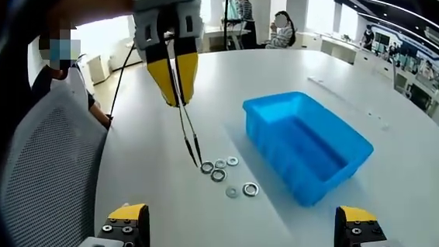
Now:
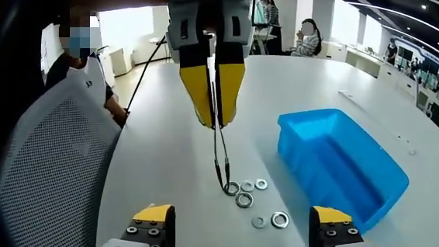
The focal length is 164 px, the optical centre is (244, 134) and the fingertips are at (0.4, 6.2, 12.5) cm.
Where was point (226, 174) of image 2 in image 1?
[196, 149]
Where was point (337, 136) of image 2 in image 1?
[302, 116]
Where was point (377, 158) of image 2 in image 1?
[340, 130]
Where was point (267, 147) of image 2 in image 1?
[237, 130]
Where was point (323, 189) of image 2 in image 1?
[288, 160]
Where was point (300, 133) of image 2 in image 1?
[264, 115]
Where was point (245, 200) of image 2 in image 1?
[219, 175]
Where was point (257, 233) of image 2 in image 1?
[231, 202]
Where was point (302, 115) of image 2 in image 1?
[266, 99]
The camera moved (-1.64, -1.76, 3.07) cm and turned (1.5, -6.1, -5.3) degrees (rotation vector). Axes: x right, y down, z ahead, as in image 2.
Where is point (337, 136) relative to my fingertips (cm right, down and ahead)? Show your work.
In image 1: (302, 116)
Lens distortion: too large to triangulate
Depth ~ 24.0 cm
Right of the camera ~ 15.3 cm
Down from the camera ~ 0.3 cm
Offset = (right, down, depth) - fingertips = (15.3, 0.3, 24.0) - (0.4, 6.2, 12.5) = (14.9, -5.9, 11.5) cm
If I closed now, would that point be between the fingertips? no
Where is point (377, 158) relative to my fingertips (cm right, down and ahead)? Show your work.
In image 1: (340, 130)
Lens distortion: too large to triangulate
Depth ~ 16.8 cm
Right of the camera ~ 18.2 cm
Down from the camera ~ 3.2 cm
Offset = (right, down, depth) - fingertips = (18.2, 3.2, 16.8) - (0.4, 6.2, 12.5) = (17.8, -3.0, 4.3) cm
If I closed now, would that point be between the fingertips? no
